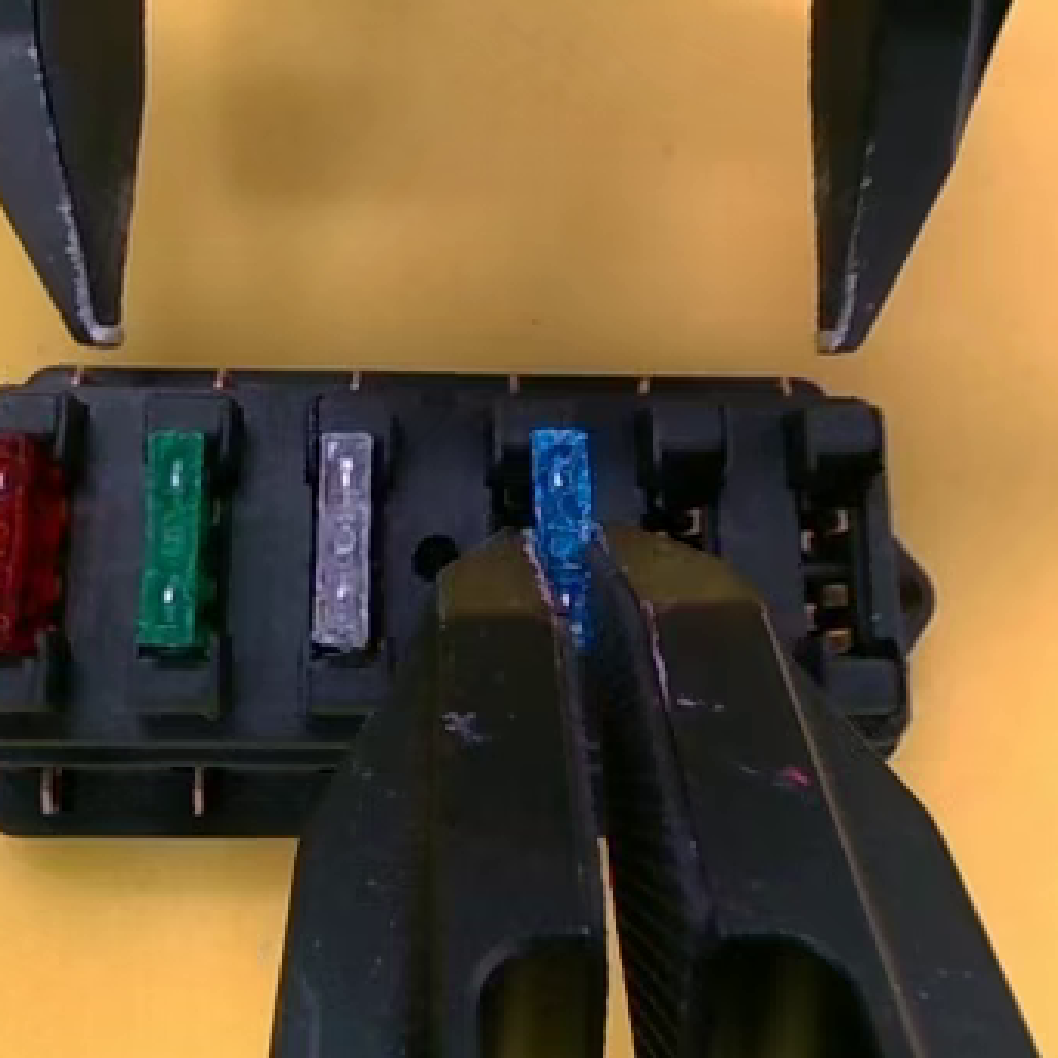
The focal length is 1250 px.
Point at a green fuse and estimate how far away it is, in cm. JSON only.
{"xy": [177, 456], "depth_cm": 12.1}
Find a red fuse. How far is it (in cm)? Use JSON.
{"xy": [10, 580], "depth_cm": 11.6}
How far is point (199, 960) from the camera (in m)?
0.13
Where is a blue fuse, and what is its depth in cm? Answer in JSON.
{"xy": [561, 465], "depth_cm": 11.7}
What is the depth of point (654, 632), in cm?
7.7
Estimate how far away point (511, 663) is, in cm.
7.3
